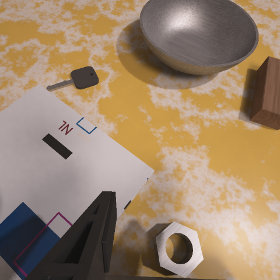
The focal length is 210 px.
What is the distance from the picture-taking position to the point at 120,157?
0.187m

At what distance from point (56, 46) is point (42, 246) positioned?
229 mm

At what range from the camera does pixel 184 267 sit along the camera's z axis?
0.480ft

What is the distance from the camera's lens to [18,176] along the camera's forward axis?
0.171 metres

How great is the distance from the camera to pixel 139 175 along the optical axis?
181 mm

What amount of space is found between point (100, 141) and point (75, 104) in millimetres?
58

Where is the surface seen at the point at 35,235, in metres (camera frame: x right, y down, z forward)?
(-0.079, 0.072, 0.152)

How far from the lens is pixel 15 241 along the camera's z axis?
0.491 ft

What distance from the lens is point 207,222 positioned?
0.583 feet

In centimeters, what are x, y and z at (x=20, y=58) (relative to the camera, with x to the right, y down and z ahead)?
(-14.5, -9.9, 24.4)

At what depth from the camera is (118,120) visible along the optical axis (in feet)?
0.708

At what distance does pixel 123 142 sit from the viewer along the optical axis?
0.205m

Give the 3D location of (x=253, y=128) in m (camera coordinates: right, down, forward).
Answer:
(0.122, -0.012, 0.226)

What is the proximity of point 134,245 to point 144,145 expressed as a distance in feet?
0.294

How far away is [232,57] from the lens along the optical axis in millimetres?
248
